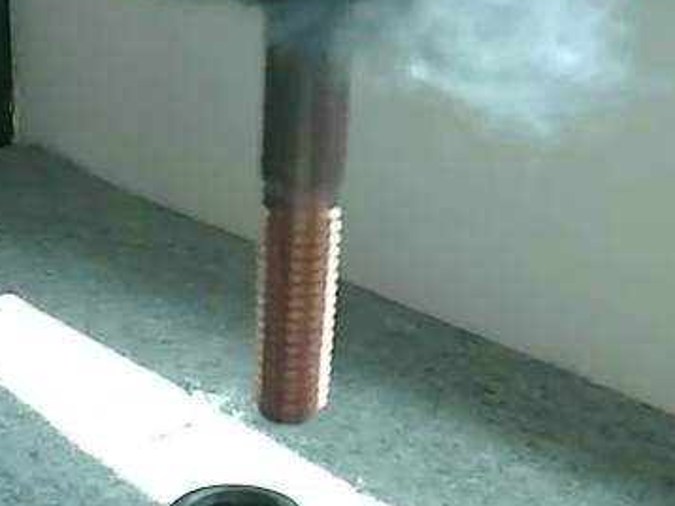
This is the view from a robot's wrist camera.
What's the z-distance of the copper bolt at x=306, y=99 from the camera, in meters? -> 0.090 m.
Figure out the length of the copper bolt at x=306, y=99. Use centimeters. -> 4.3 cm.
